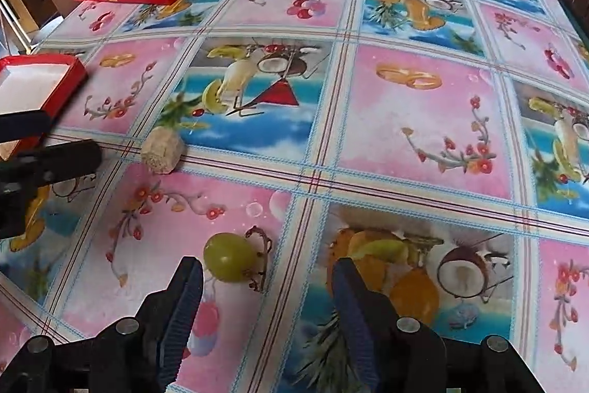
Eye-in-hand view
For the green grape, the width is 3 centimetres.
The green grape sits 16 centimetres from the camera.
